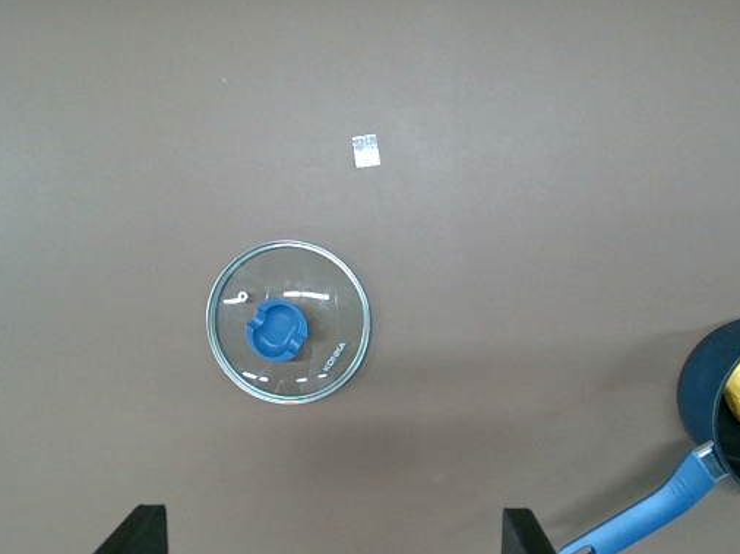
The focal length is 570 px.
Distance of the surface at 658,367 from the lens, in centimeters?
56.9 centimeters
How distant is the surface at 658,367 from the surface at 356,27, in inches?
18.0 inches
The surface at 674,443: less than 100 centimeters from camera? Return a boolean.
true
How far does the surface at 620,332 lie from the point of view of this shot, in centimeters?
56.9 centimeters
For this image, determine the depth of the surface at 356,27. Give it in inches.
22.3 inches
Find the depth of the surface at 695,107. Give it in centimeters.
54.9 centimeters
